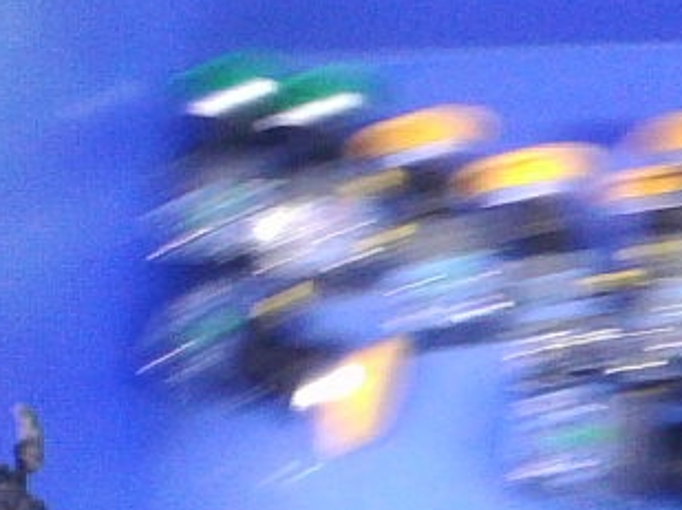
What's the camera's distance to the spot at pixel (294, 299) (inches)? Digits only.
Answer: 14
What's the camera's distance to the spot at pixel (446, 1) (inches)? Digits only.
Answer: 15
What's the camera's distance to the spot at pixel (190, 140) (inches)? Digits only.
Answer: 15
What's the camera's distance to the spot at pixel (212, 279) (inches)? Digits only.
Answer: 14
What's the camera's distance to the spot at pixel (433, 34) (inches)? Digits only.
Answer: 16
